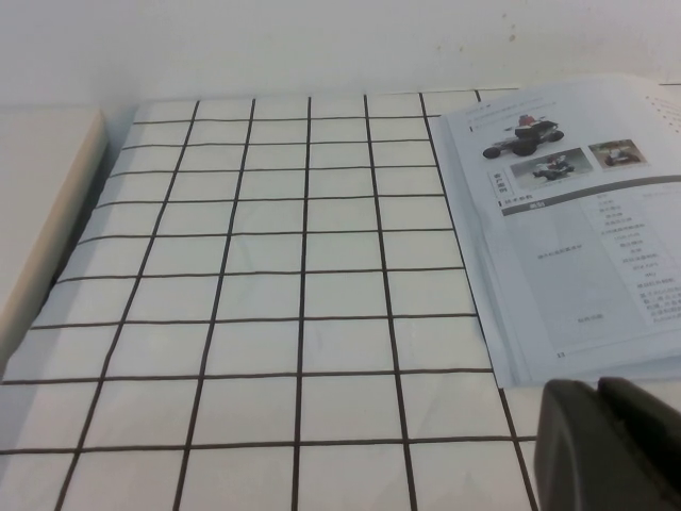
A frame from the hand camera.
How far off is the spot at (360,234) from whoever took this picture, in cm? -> Estimated at 41.8 cm.
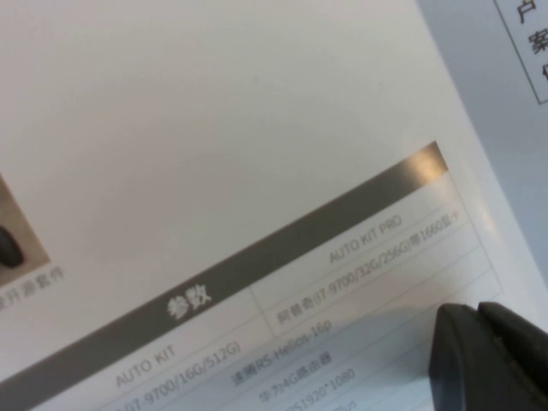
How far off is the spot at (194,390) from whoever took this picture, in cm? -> Estimated at 10.4 cm.
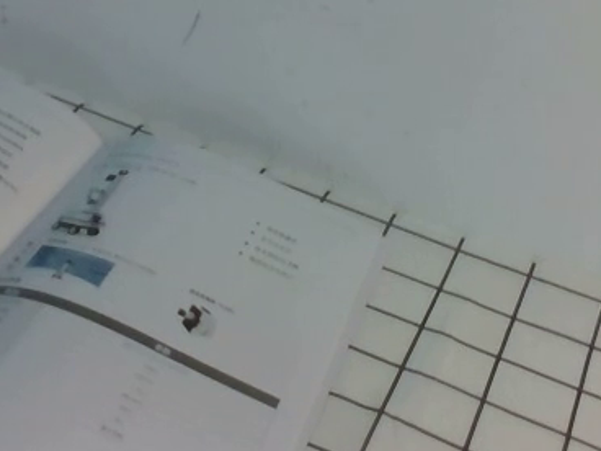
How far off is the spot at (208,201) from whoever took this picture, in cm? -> Estimated at 64.7 cm.
